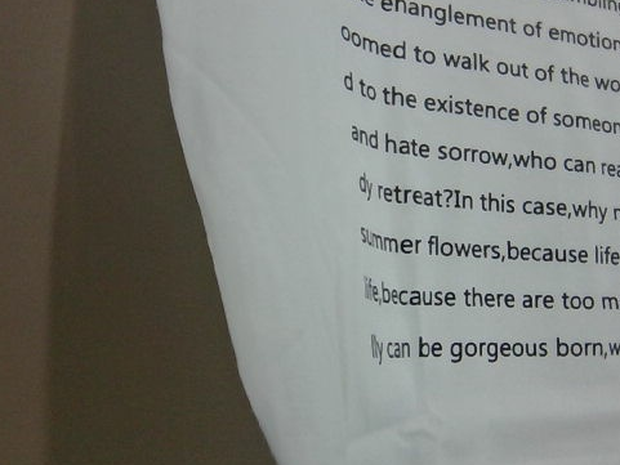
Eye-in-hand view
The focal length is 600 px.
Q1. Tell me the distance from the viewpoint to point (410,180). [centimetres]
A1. 24.4 centimetres

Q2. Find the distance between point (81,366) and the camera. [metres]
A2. 0.223 metres

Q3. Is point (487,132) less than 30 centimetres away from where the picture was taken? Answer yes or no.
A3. yes

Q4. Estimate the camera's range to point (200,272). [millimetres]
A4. 240 millimetres

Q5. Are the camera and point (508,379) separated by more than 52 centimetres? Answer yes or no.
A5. no

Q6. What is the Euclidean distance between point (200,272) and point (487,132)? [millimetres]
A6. 134 millimetres

